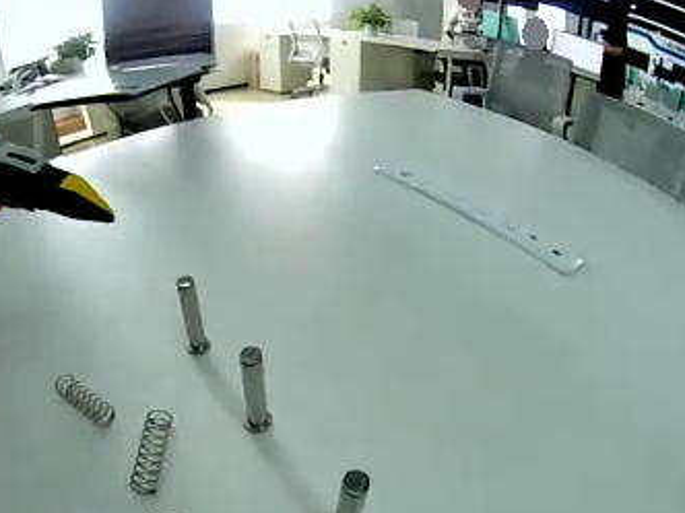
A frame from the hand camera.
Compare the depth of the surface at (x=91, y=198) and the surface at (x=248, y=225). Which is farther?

The surface at (x=248, y=225).

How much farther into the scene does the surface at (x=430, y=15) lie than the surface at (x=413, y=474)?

496.5 cm.

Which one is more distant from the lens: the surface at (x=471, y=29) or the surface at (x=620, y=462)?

The surface at (x=471, y=29).

